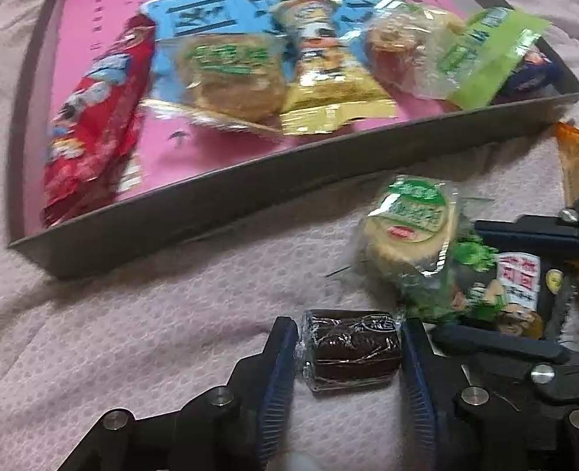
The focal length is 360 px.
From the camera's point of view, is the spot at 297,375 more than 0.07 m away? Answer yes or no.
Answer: Yes
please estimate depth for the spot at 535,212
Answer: Close to 0.148 m.
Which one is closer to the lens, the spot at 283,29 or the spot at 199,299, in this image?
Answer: The spot at 199,299, it seems.
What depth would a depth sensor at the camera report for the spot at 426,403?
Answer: It's roughly 0.074 m from the lens.
